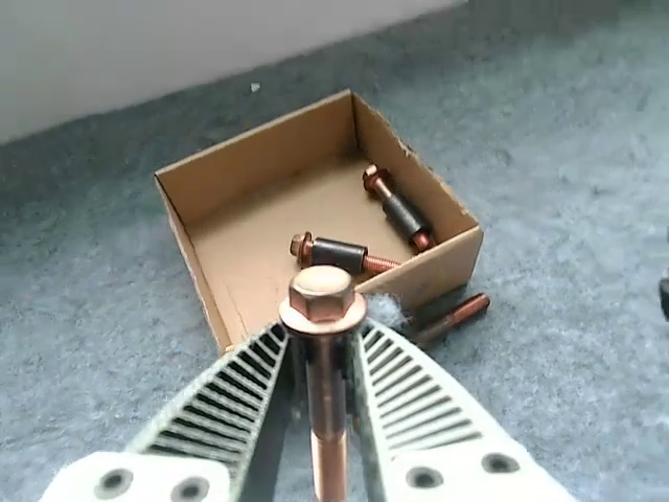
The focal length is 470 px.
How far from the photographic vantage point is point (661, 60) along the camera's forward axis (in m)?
0.393

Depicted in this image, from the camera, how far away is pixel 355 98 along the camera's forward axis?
0.336 metres

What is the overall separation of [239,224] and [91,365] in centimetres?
13.1

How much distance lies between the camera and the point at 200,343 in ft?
0.960

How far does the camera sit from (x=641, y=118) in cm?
35.8

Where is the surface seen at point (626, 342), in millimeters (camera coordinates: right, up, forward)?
(162, -51, 262)

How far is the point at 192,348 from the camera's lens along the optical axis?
0.291 meters

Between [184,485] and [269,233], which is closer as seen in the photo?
[184,485]

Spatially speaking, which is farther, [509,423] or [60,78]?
[60,78]

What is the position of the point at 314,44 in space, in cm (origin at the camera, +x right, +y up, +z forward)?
(-2.0, 20.1, 46.1)

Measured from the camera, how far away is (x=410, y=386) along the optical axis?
0.317ft

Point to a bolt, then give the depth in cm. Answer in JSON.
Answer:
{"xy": [321, 304], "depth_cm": 11.6}

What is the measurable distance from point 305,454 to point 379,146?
0.673 ft

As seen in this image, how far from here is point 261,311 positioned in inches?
11.72

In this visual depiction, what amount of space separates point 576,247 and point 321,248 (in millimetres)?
162

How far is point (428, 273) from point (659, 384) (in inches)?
5.20

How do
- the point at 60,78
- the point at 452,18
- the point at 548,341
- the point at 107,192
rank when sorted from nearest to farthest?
the point at 548,341 → the point at 107,192 → the point at 60,78 → the point at 452,18

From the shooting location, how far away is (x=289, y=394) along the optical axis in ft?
0.373
